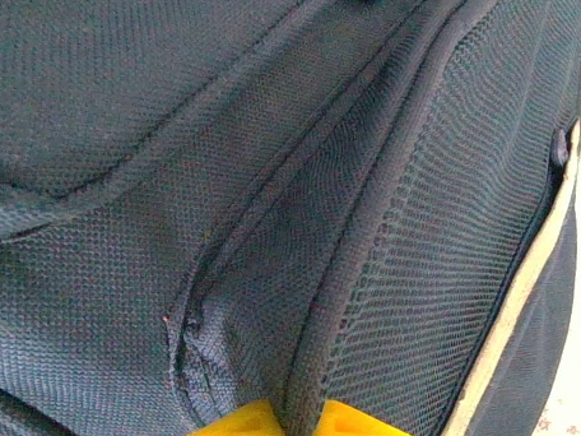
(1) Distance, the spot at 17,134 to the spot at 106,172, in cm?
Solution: ~1.7 centimeters.
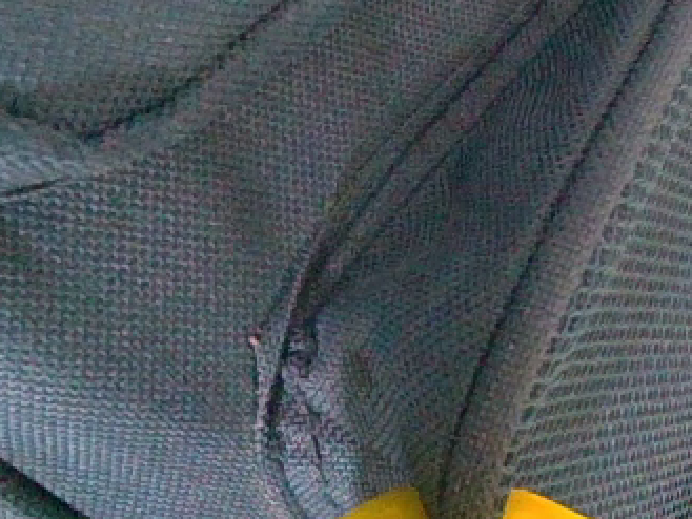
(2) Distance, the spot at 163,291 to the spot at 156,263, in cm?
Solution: ~0.3 centimeters.
